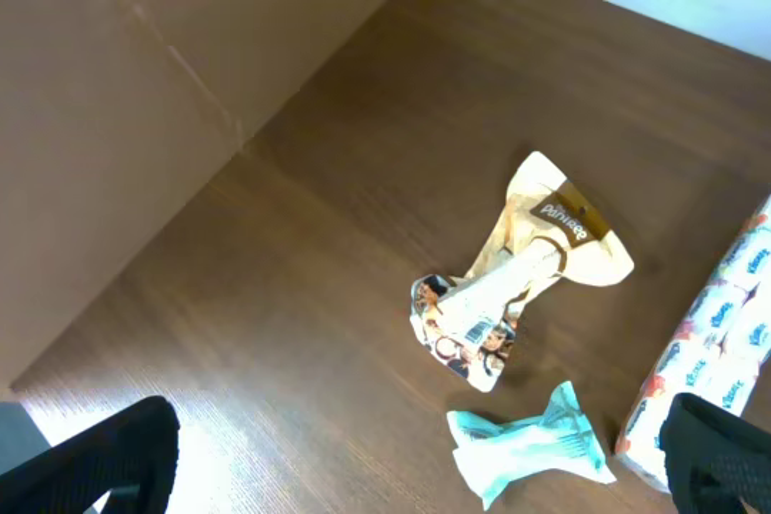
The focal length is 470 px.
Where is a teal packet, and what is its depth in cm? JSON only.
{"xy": [504, 451], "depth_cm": 37.1}
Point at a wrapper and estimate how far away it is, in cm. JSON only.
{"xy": [743, 311], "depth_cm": 35.6}
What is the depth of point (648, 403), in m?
0.339
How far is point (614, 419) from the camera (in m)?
0.404
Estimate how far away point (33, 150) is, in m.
0.413
